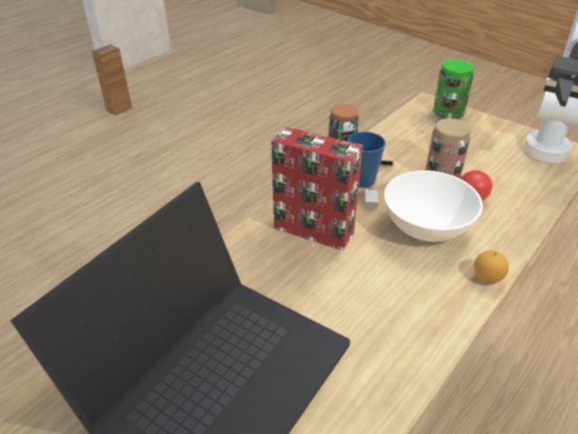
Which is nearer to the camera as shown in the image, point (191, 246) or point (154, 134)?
point (191, 246)

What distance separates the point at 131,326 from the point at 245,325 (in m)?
0.197

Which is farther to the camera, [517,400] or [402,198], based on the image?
[517,400]

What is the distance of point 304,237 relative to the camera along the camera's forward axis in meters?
1.095

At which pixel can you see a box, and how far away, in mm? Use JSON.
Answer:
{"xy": [315, 186], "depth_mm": 1000}

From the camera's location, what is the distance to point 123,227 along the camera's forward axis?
2264 millimetres

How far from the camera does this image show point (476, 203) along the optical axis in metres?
1.086

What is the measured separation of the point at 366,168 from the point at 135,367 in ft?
2.122

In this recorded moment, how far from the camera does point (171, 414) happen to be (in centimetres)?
78.4

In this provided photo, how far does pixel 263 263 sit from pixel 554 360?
47.75 inches

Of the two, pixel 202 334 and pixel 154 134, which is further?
pixel 154 134

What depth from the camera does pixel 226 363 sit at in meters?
0.852

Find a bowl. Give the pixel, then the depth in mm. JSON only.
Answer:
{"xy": [432, 205], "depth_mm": 1160}

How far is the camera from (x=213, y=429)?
76.6cm

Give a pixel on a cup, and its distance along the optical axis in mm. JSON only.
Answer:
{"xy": [368, 157], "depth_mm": 1164}

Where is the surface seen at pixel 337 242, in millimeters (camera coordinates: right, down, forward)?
(96, 51, 1061)

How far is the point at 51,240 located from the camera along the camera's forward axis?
86.64 inches

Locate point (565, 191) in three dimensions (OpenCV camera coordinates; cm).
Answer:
(63.3, -5.9, 121.6)

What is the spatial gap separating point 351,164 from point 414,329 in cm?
30.7

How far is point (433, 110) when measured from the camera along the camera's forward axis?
1489mm

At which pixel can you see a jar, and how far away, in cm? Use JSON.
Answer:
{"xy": [449, 147], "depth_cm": 116.1}
